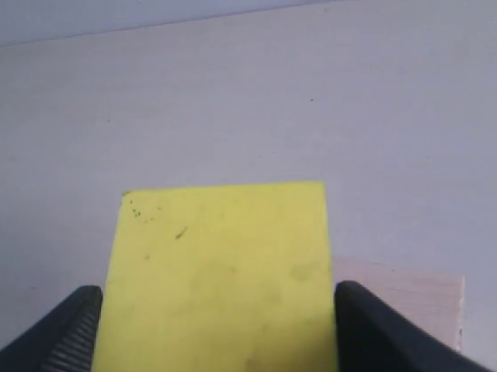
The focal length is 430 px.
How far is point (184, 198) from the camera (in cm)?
12.7
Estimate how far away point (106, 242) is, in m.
0.432
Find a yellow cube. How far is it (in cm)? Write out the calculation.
Location: (219, 305)
Opposite edges: (103, 301), (332, 301)
Size in pixels = 332 - 103 = 229 px
True size ≈ 5.8 cm
Depth = focal length * true size / size in pixels = 430 * 5.8 / 229 = 10.9 cm
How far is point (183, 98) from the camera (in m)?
0.484
